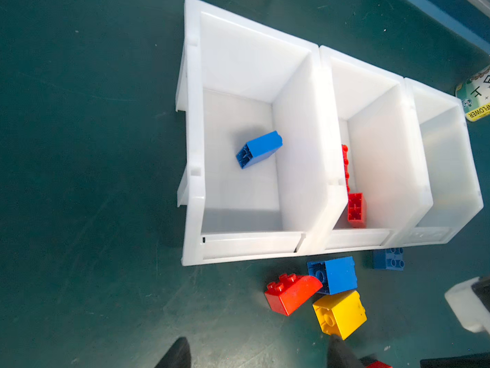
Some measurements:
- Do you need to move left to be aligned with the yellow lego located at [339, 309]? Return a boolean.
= False
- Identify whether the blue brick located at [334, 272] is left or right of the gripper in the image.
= right
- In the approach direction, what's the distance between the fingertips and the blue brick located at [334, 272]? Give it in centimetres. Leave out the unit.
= 11.9
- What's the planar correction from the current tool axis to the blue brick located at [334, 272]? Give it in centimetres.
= right 7.9; down 7.7
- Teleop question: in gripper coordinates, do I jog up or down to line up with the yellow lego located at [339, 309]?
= down
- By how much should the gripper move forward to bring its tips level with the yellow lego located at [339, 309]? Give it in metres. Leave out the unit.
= 0.101
